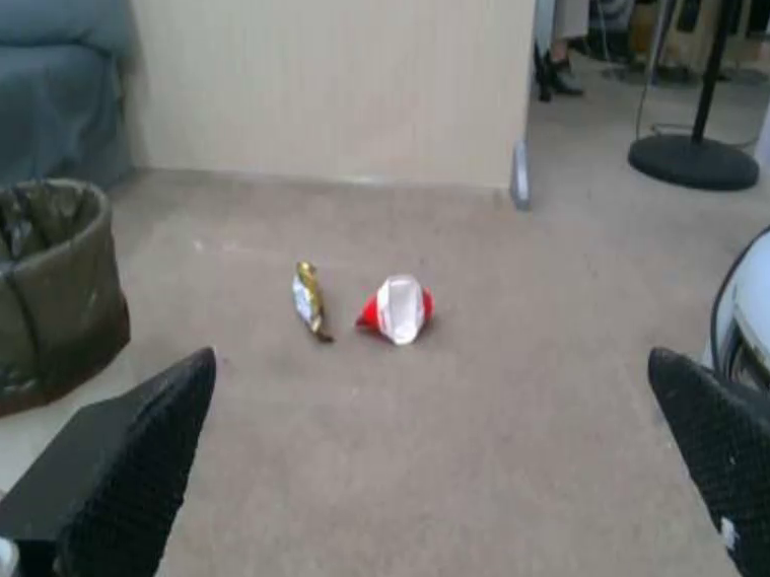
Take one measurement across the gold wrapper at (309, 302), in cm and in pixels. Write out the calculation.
Actual size ≈ 15.8 cm
Edges: (300, 262), (317, 338)
Size in pixels = √((317 - 300)² + (338 - 262)²) = 78 px
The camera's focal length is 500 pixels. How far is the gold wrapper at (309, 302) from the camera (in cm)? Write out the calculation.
Depth = focal length × actual size / size in pixels = 500 × 15.8 / 78 = 101.3 cm
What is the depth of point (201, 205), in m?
1.396
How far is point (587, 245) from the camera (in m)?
1.277
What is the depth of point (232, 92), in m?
1.566
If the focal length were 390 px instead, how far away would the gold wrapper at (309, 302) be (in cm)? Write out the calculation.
Depth = focal length × actual size / size in pixels = 390 × 15.8 / 78 = 79.0 cm
